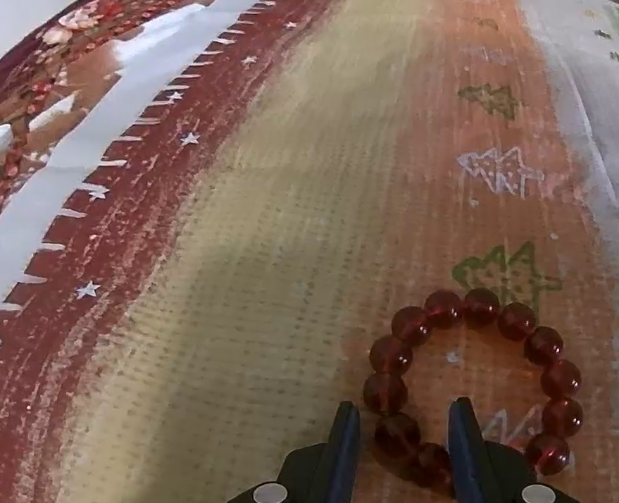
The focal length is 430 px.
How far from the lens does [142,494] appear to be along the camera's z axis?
110mm

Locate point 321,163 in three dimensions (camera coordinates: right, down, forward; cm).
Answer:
(0.5, -4.2, 20.5)

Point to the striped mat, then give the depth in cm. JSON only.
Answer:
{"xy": [326, 199], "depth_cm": 18.7}

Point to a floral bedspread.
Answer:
(65, 22)

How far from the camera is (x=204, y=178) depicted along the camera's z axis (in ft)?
0.68

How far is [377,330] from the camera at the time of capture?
0.14 meters

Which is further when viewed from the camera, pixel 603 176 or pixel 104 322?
pixel 603 176

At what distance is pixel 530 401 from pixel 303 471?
0.08 meters

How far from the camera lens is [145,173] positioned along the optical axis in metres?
0.22

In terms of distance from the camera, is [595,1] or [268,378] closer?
[268,378]

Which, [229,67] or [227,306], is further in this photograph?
[229,67]

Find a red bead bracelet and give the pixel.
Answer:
(470, 385)

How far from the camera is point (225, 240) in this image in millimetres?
177

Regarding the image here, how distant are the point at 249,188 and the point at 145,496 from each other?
13.6 cm

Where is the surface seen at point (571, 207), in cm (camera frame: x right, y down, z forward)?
(11.9, -2.4, 17.3)

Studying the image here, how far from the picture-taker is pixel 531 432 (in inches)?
4.38

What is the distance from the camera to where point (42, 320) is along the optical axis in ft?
0.52

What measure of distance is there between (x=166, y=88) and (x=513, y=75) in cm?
23.9

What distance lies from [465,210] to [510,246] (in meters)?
0.03

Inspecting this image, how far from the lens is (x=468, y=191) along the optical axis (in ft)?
0.60
